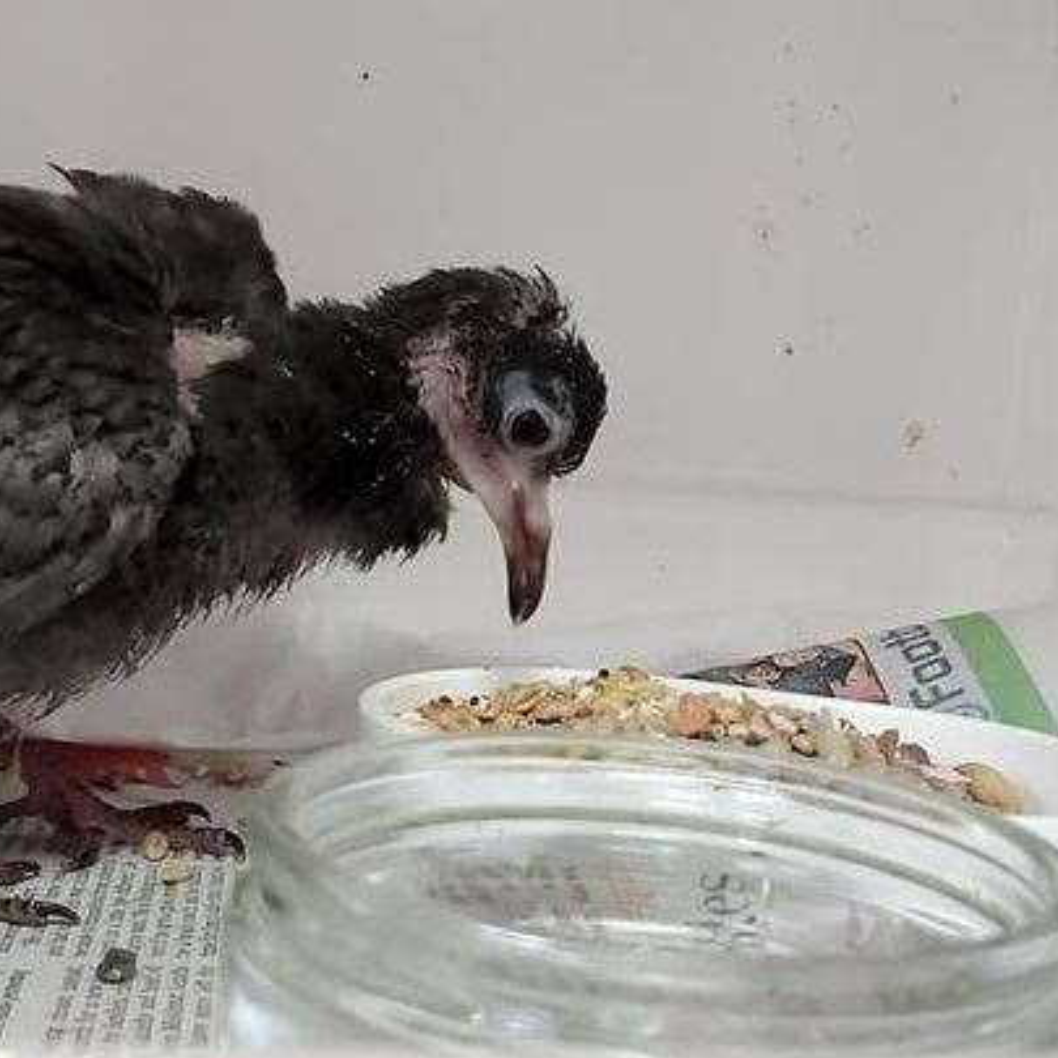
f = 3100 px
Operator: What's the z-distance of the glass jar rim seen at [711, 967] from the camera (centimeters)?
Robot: The depth is 26.8 cm.
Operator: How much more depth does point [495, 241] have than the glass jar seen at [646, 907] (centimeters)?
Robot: Depth difference is 16.4 cm.
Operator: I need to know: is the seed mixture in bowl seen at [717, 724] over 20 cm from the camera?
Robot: Yes
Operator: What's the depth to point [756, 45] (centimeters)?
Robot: About 47.7 cm from the camera.
